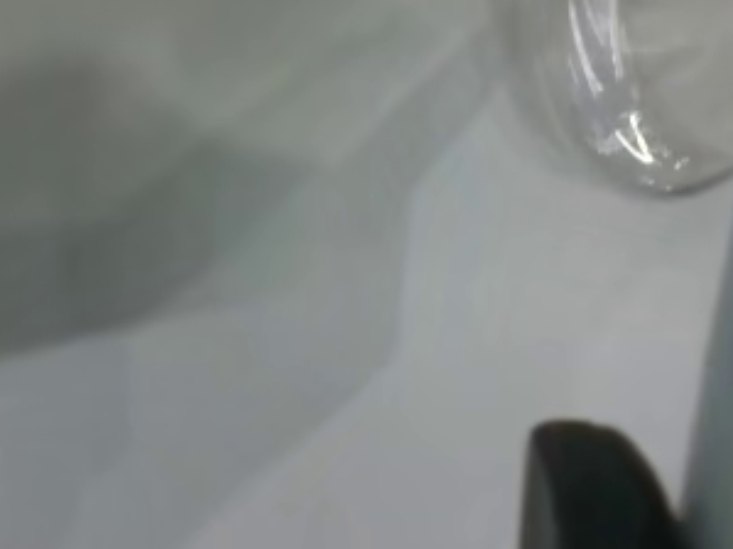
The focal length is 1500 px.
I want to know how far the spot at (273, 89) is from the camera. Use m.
Its depth is about 0.138 meters.
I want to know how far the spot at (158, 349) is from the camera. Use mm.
Maybe 138 millimeters.
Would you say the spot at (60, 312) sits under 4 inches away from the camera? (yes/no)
no
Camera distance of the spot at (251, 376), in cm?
That's 15.1 centimeters.
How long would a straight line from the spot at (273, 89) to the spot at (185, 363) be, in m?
Somewhere around 0.027 meters.
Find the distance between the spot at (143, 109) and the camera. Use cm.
Approximately 12.6 centimeters.
